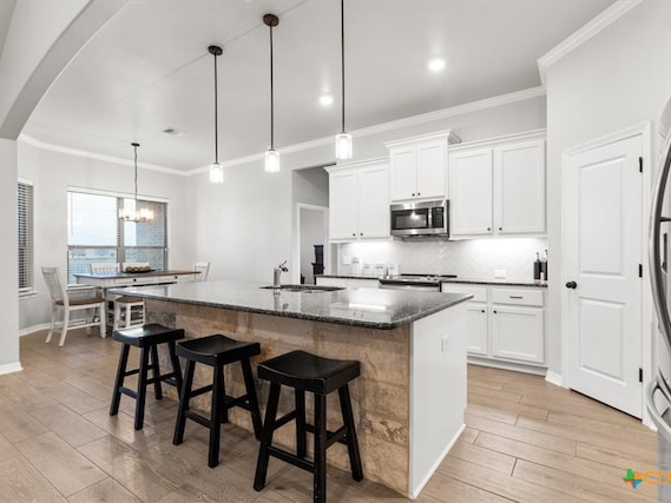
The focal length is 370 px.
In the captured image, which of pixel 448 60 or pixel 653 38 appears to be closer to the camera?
pixel 653 38

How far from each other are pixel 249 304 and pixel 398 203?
2.94 m

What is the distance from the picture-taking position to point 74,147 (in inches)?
246

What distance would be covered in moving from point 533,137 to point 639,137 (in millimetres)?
1226

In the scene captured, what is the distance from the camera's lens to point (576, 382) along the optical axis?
3117mm

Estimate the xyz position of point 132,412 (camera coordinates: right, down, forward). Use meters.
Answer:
(-1.53, 1.22, 2.86)

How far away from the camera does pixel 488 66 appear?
11.4ft

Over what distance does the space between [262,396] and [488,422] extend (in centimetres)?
160

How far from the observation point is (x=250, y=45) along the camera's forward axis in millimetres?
3181

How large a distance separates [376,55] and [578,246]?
2420 millimetres

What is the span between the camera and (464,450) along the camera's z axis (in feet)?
7.36

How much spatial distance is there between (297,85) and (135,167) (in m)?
4.71

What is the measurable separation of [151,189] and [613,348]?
771 centimetres

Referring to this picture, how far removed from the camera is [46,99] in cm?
434

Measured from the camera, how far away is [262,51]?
328cm

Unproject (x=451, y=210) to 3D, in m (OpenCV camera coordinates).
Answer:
(1.36, -0.48, 4.32)

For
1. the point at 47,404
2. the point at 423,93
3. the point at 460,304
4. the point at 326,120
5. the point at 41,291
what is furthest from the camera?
the point at 41,291

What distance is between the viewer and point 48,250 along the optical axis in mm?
6084

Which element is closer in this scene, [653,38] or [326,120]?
[653,38]

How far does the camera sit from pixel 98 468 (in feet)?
6.93

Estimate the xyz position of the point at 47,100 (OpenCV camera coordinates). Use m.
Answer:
(-3.31, -1.74, 4.36)

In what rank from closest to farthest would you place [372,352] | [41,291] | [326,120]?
[372,352] → [326,120] → [41,291]

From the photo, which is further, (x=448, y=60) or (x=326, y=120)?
(x=326, y=120)
